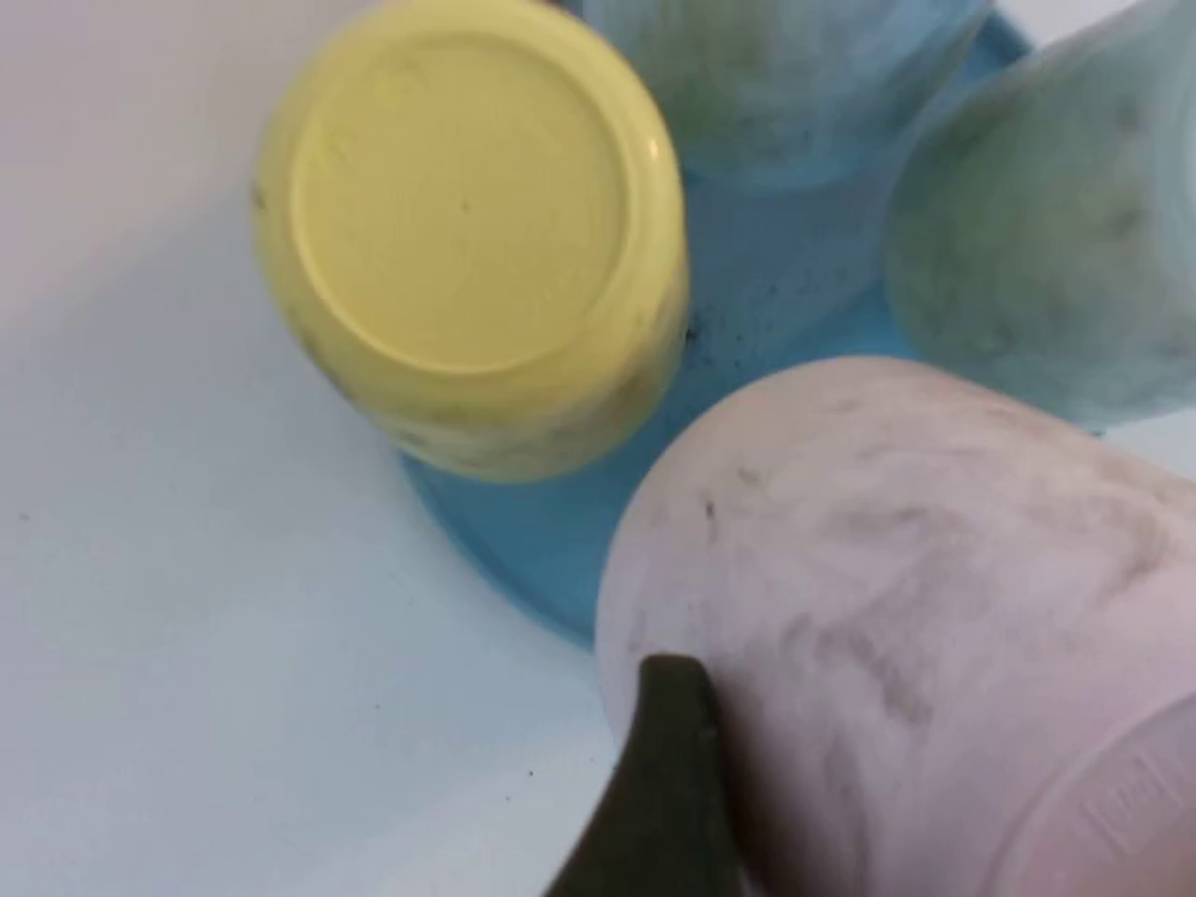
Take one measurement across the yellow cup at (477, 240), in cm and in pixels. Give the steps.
Real size ≈ 5.4 cm
Edge pixels: (258, 240), (683, 240)
Size in the image = 683 − 258 = 425 px
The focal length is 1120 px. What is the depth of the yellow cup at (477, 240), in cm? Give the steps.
Distance = focal length × real size / size in the image = 1120 × 5.4 / 425 = 14.2 cm
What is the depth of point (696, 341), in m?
0.28
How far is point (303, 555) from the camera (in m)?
0.29
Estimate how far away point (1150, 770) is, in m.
0.08
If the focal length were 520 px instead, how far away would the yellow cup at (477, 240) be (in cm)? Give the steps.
Distance = focal length × real size / size in the image = 520 × 5.4 / 425 = 6.6 cm
